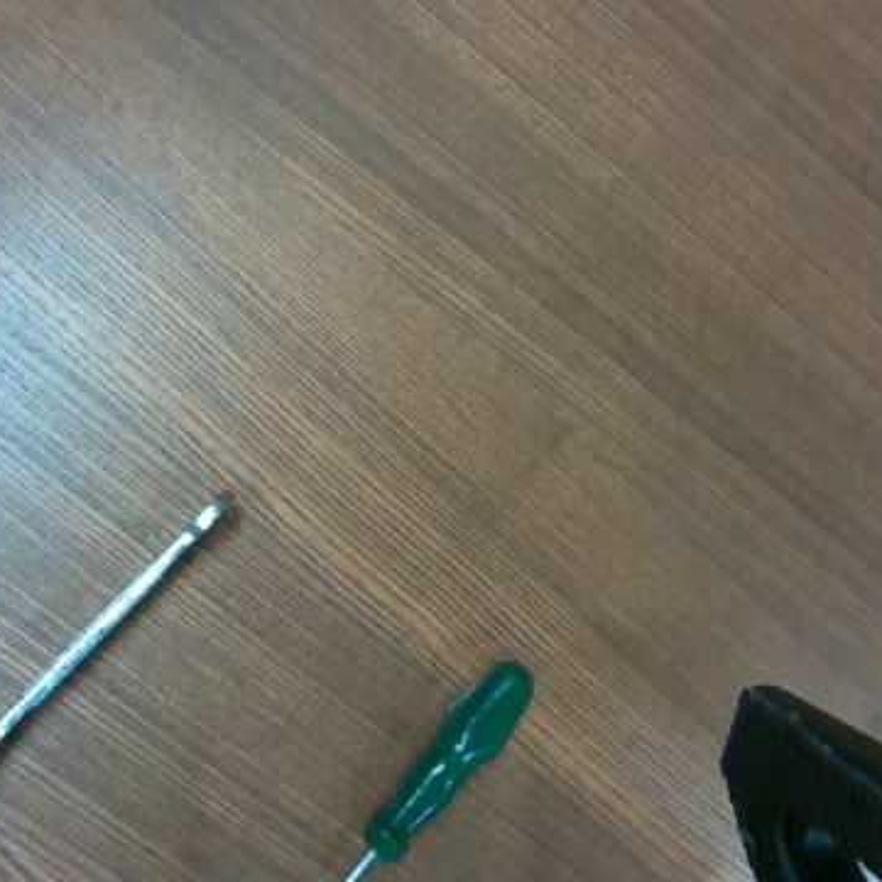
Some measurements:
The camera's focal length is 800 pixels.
[request] Would moving the thin metal shaft at (214, 515) a bit to the left, as the camera sees it, bring it sideways closer to the green-handled screwdriver at (486, 711)?
[reply] no
[request] Going to the green-handled screwdriver at (486, 711) and then back again, does the gripper move leftward first, in the camera's view?
[reply] no
[request] To group a napkin with the thin metal shaft at (214, 515), which side of the photo, left or right, should it be placed on?
[reply] left
